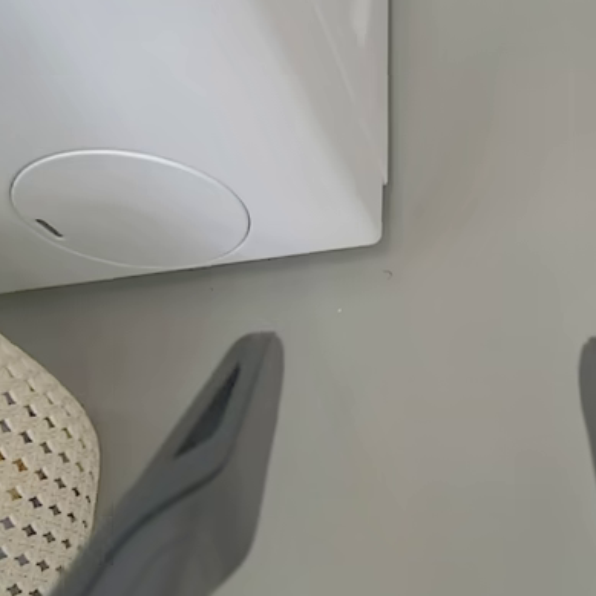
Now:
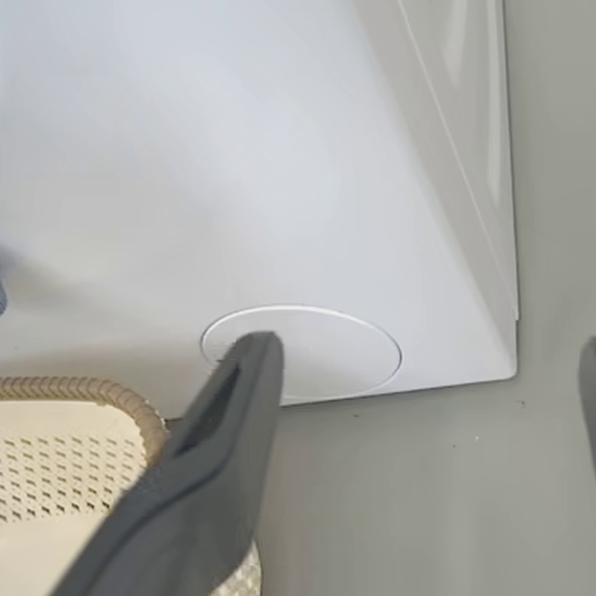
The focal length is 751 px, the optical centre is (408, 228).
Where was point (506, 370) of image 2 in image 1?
[370, 236]
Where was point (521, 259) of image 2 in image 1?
[396, 119]
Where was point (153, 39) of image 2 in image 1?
out of view
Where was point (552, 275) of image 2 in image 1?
[428, 135]
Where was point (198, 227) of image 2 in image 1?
out of view
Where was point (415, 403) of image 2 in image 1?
[274, 273]
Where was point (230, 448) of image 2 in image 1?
on the gripper
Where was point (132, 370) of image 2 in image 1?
out of view
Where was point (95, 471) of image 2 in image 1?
out of view
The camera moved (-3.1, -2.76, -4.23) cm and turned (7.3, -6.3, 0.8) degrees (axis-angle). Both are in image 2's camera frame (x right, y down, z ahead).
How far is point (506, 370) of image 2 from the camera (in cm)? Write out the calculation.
Match in image 1: (370, 236)
Lens distortion: small
Corrected for the turn = (370, 236) rotated by (-7.3, 6.3, -0.8) degrees = (454, 332)
Disparity in x = 454 - 506 = -52 px
Pixels from centre = 454 - 408 = 46 px
Depth = (focal length * move right - pixels from centre * move ahead) / disparity = (751 * (-3.1) - 46 * (-4.23)) / (-52) = (-2328.1 - (-194.58)) / (-52) = -2133.52 / (-52) = 41.0 cm
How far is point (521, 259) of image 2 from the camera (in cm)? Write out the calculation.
Match in image 1: (396, 119)
Lens distortion: small
Corrected for the turn = (396, 119) rotated by (-7.3, 6.3, -0.8) degrees = (478, 215)
Disparity in y = 215 - 259 = -44 px
Pixels from centre = 215 - 228 = -13 px
Depth = (focal length * move down - pixels from centre * move ahead) / disparity = (751 * (-2.76) - (-13) * (-4.23)) / (-44) = (-2072.76 - 54.99) / (-44) = -2127.75 / (-44) = 48.4 cm
